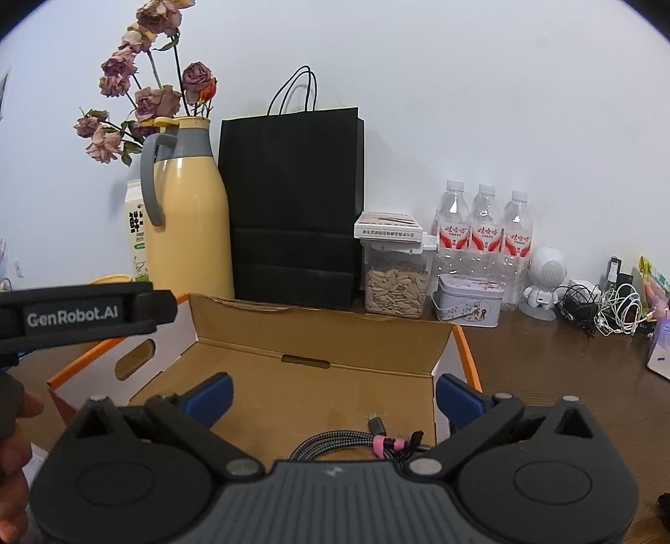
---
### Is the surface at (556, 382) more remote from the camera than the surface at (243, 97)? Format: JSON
{"estimate": false}

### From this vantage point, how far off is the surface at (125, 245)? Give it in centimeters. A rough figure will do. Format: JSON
{"estimate_cm": 71}

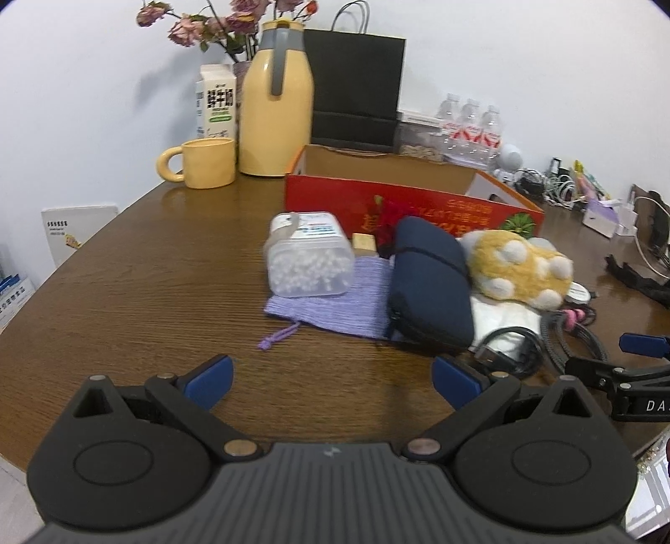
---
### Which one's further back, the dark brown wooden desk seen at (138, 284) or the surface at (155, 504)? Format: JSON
{"estimate": "dark brown wooden desk seen at (138, 284)"}

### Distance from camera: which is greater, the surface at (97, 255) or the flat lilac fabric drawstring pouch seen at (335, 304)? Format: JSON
{"estimate": "surface at (97, 255)"}

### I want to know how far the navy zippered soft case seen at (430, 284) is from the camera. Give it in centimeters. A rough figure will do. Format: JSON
{"estimate_cm": 21}

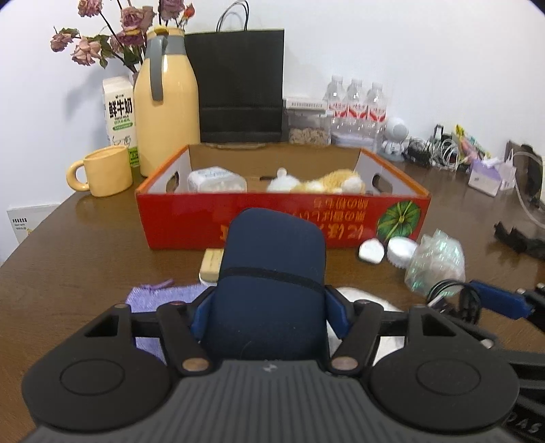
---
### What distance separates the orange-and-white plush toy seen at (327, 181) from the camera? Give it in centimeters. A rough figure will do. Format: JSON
{"estimate_cm": 28}

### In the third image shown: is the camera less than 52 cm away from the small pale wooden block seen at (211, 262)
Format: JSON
{"estimate": true}

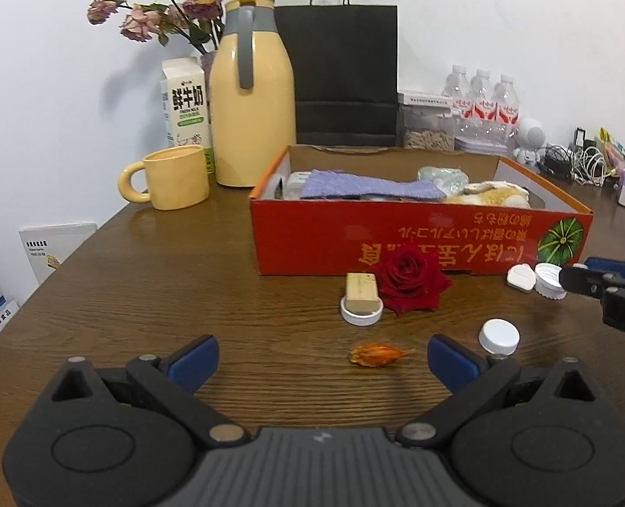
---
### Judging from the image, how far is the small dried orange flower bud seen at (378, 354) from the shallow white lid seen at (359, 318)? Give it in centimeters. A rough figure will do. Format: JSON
{"estimate_cm": 4}

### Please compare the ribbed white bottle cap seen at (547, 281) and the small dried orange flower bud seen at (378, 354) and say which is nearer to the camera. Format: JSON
{"estimate": "small dried orange flower bud"}

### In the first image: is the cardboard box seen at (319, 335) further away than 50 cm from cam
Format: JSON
{"estimate": false}

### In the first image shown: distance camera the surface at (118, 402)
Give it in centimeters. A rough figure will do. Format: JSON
{"estimate_cm": 25}

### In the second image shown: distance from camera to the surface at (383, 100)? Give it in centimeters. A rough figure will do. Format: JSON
{"estimate_cm": 60}

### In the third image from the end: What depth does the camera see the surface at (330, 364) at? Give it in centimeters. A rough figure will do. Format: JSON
{"estimate_cm": 20}

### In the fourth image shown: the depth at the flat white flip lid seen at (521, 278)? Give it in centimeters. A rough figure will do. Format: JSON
{"estimate_cm": 25}

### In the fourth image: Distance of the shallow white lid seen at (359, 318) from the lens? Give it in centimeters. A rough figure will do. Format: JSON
{"estimate_cm": 22}

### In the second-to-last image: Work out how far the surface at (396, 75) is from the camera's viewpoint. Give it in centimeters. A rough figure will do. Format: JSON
{"estimate_cm": 62}

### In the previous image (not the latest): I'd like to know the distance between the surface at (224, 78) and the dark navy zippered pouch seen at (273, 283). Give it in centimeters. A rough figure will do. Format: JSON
{"estimate_cm": 56}

